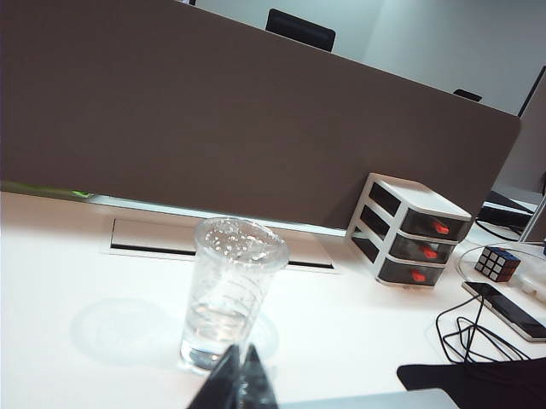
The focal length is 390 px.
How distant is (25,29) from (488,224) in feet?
4.421

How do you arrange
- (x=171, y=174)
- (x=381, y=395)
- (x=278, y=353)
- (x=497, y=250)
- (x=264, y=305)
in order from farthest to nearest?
(x=497, y=250) → (x=171, y=174) → (x=264, y=305) → (x=278, y=353) → (x=381, y=395)

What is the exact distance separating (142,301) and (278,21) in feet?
5.860

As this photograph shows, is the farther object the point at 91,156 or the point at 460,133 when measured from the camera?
the point at 460,133

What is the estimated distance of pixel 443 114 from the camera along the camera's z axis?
757 mm

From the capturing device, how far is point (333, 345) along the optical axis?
499 millimetres

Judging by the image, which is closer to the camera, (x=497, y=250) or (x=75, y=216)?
(x=75, y=216)

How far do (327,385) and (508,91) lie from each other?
317.0 centimetres

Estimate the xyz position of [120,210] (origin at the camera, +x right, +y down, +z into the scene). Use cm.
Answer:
(-27.2, 0.8, 66.2)

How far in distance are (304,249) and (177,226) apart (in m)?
0.237

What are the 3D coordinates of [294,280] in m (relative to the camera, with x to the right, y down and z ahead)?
(0.023, 0.120, 0.618)

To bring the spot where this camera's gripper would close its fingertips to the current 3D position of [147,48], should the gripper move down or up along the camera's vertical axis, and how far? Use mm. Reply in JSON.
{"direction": "up", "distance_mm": 267}

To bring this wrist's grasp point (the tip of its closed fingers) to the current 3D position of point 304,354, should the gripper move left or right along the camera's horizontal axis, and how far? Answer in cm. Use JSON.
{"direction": "right", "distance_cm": 3.8}

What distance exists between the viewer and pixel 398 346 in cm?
54.1

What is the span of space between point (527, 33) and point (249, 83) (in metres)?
3.000

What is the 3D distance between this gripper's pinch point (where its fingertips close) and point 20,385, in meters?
0.334

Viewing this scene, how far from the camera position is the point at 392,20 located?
102.62 inches

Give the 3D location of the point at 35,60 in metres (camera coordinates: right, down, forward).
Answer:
(-0.340, -0.202, 0.539)

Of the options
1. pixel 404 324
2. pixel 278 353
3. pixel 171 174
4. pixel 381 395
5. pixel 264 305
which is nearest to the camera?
pixel 381 395

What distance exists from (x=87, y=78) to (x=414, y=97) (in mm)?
552

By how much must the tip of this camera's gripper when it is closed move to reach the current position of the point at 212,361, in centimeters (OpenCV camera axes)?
(-5.8, 11.9, 29.6)

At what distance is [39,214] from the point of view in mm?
577

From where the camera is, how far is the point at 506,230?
131.6 cm

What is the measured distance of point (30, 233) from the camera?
0.526 m

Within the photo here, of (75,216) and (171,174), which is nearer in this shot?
(75,216)

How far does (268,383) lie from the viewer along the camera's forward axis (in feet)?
1.349

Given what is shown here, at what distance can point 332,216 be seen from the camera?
31.32 inches
